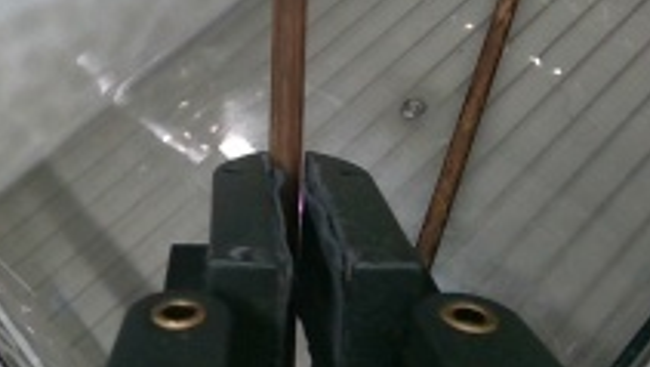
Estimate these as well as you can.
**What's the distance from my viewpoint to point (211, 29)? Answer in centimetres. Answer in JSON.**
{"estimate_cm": 22.4}

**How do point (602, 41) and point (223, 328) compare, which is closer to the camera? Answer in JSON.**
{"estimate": "point (223, 328)"}

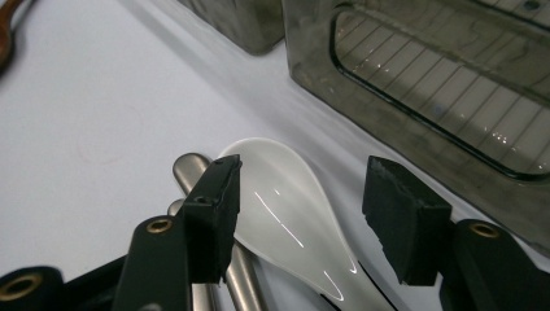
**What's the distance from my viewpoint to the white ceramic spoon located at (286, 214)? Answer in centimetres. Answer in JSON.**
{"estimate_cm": 10.8}

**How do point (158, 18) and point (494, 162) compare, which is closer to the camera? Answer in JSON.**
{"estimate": "point (494, 162)"}

